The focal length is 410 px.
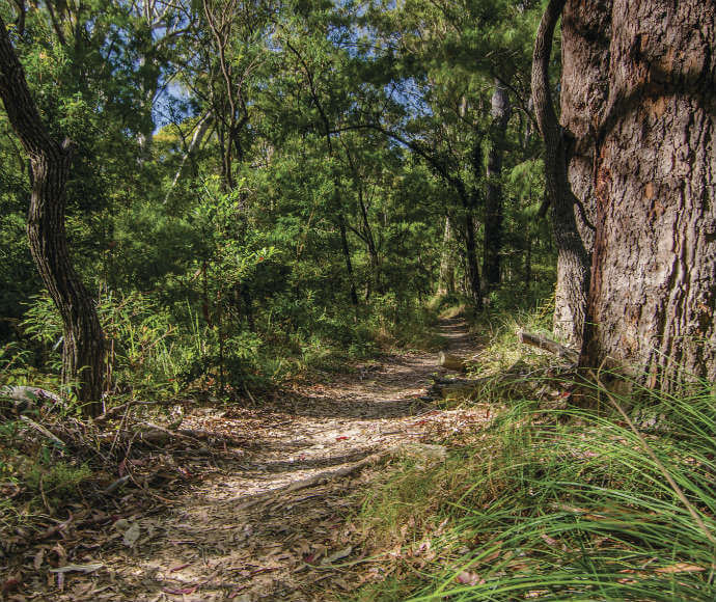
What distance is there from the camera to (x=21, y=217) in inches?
239

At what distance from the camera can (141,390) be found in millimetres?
3514

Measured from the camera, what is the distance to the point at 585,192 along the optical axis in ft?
14.3

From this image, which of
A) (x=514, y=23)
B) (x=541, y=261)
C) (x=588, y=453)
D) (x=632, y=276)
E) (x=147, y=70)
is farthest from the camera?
(x=541, y=261)

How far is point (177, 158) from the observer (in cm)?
1431

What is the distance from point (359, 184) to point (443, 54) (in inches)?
153

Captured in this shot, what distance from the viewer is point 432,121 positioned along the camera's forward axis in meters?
12.4

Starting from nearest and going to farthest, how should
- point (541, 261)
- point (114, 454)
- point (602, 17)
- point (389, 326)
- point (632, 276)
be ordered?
point (632, 276) < point (114, 454) < point (602, 17) < point (389, 326) < point (541, 261)

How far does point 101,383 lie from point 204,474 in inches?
45.6

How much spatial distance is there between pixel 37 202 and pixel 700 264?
4.19m

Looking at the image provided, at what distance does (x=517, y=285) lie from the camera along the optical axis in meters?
11.1

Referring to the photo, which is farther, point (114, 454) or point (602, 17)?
point (602, 17)

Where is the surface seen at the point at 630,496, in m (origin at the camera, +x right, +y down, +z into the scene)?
(0.77, 0.55, 1.16)

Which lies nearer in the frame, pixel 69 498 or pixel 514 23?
pixel 69 498

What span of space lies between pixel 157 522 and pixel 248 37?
35.9ft

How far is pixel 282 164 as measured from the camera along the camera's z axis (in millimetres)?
9703

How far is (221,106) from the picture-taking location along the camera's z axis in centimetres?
1060

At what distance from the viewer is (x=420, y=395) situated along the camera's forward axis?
4969mm

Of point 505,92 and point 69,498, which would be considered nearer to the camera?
point 69,498

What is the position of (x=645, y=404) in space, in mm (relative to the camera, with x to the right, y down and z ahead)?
(1345, 482, 1913)

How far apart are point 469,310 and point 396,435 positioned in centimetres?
1051

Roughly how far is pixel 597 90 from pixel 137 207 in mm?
7976

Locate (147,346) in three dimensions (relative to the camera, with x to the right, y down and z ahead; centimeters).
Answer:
(-206, 44, 401)
